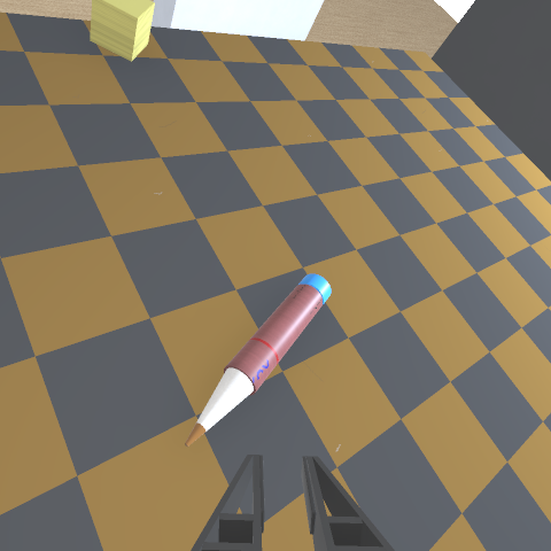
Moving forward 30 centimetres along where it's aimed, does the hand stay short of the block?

No.

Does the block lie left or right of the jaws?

Left.

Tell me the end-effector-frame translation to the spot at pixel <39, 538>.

8.0 centimetres left, then 4.4 centimetres down, then 1.7 centimetres forward.

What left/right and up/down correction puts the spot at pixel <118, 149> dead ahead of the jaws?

8.9 centimetres left, then 8.5 centimetres up.

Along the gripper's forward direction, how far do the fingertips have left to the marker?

8.0 centimetres.

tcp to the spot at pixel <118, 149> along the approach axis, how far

16.5 centimetres.

